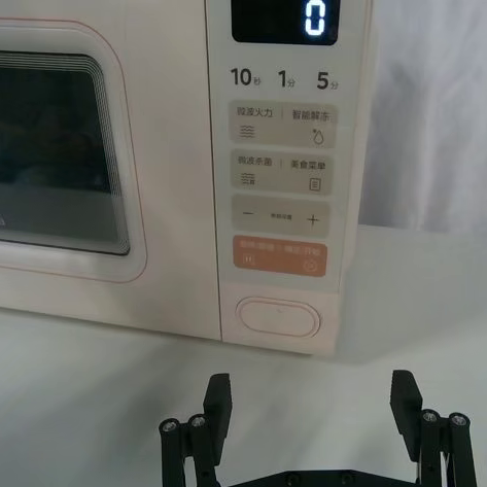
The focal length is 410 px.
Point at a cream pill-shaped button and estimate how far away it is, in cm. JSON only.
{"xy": [273, 316], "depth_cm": 27.3}
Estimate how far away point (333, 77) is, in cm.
20.2
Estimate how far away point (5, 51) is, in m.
0.229
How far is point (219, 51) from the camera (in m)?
0.207
